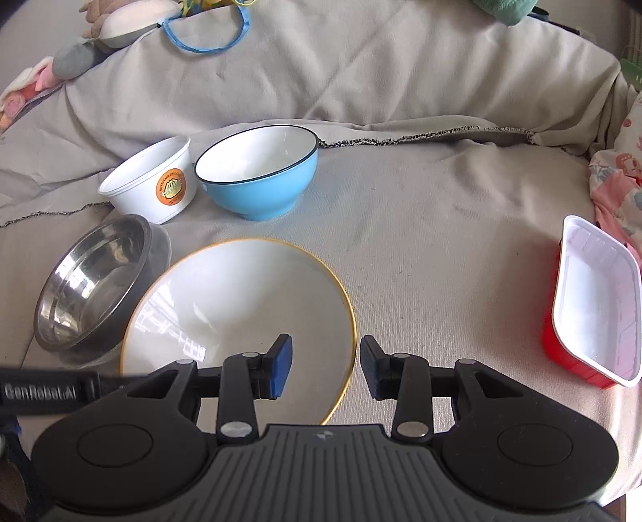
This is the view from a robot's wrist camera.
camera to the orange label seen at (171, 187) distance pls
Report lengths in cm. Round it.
approximately 33 centimetres

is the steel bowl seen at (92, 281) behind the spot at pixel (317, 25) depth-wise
nope

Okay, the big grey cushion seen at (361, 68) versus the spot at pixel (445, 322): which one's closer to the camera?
the spot at pixel (445, 322)

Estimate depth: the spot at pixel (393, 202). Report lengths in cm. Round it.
approximately 33 centimetres

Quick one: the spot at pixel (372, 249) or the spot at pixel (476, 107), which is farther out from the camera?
the spot at pixel (476, 107)

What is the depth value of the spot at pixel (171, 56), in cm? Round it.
approximately 40 centimetres

